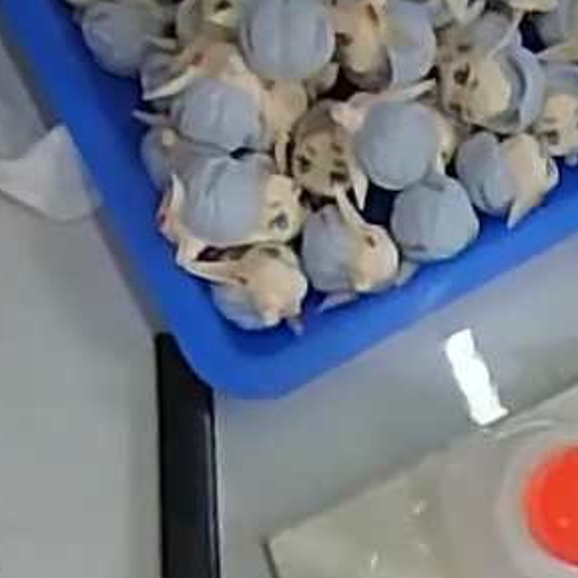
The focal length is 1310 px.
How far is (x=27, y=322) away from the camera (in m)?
0.38

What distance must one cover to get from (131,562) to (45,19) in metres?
0.16

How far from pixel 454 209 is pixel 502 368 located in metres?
0.05

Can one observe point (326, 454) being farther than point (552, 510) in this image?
Yes

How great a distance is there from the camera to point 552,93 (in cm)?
36.1

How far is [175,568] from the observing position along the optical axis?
36.1 cm

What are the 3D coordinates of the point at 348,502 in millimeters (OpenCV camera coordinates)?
(16, 56, 354)

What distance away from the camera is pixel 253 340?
0.36m

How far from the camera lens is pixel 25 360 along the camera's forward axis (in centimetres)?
37.8

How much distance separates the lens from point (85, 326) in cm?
37.8

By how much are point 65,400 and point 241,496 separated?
0.06 metres

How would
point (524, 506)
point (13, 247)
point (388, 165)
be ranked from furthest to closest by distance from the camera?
point (13, 247)
point (388, 165)
point (524, 506)

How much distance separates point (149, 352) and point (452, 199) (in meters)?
0.10

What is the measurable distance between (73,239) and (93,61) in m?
0.05

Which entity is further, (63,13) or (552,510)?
(63,13)

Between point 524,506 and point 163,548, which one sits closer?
point 524,506

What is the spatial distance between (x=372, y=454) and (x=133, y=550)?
6.9cm

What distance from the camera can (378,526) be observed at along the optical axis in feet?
1.15

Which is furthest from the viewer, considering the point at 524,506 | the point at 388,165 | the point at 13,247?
the point at 13,247

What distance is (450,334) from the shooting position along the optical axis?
35.9 centimetres

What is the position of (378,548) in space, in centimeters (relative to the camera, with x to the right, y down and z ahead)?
(2.4, 6.8, 35.0)

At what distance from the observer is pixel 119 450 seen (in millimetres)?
371

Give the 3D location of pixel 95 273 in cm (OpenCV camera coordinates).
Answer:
(-5.5, -0.5, 37.9)
